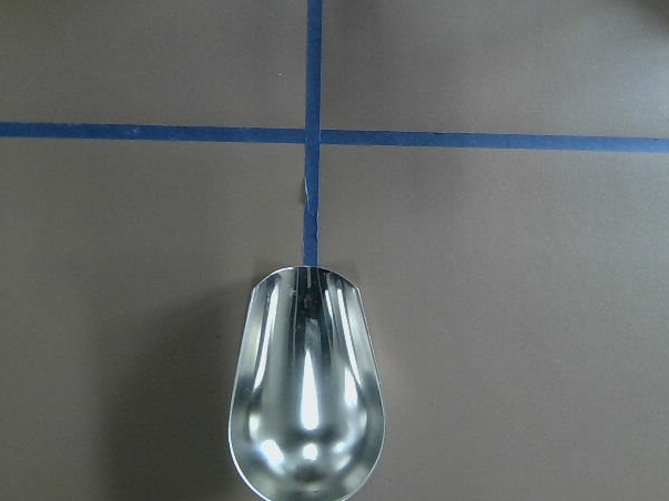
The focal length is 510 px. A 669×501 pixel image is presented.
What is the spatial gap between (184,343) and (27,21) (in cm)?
23.6

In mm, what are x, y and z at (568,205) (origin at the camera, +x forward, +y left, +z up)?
(358, -164, 32)

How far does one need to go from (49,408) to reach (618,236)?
40.9cm

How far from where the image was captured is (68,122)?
340 mm

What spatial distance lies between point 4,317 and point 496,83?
36.8cm

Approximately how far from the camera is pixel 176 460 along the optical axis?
353 millimetres

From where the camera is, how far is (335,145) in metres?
0.348

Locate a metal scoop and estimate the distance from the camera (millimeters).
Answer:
[307,385], 330 millimeters

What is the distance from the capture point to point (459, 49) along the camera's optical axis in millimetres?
350

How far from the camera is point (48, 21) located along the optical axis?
1.102 ft

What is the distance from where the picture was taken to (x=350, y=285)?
1.139 feet

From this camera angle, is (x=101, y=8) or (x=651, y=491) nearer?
(x=101, y=8)

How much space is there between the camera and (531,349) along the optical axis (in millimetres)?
361

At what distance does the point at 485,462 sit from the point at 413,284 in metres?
0.137

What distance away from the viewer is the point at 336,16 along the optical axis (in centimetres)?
34.5

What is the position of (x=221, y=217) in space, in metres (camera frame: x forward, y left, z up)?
(0.347, 0.076, 0.022)

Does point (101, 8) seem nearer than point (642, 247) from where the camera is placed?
Yes
